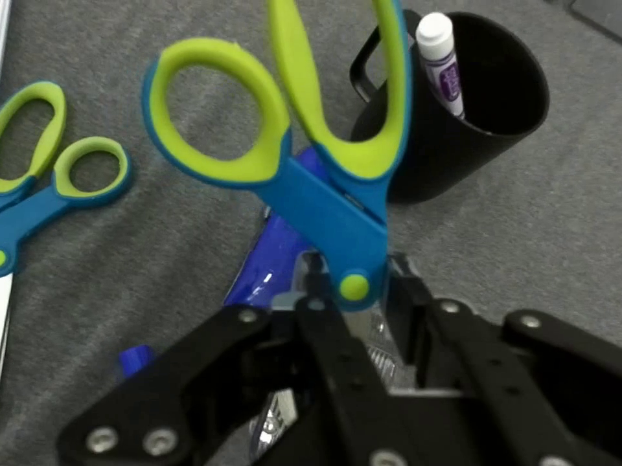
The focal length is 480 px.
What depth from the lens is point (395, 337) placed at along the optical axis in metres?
0.16

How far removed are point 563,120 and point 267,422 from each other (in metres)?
0.37

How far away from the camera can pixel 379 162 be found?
0.518 feet

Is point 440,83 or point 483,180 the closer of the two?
point 440,83

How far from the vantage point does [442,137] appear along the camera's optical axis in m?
0.26

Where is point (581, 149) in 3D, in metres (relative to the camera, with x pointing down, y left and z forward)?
(-0.073, -0.235, 0.436)

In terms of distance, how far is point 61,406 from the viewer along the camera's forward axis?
0.23 metres

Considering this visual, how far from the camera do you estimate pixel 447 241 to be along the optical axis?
13.79 inches

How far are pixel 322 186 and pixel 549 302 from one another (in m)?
0.28

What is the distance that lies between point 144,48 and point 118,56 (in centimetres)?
1.9

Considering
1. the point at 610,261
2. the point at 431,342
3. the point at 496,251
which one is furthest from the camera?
the point at 610,261

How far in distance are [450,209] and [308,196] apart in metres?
0.23

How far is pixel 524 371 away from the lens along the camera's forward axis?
0.10 m

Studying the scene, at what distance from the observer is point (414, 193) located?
319 millimetres

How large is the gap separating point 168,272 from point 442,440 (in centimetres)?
21.6

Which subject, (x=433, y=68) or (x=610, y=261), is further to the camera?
(x=610, y=261)

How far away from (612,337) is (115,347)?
35.3cm

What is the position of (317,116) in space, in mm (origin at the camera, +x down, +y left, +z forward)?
(-36, -2, 148)

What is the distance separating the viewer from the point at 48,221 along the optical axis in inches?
10.05

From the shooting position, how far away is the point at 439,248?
346 mm

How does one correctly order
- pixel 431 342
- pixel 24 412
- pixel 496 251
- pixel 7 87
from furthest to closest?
pixel 496 251, pixel 7 87, pixel 24 412, pixel 431 342

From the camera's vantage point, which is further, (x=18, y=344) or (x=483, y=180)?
(x=483, y=180)

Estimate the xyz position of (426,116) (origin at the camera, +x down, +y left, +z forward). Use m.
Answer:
(-0.062, -0.061, 0.260)
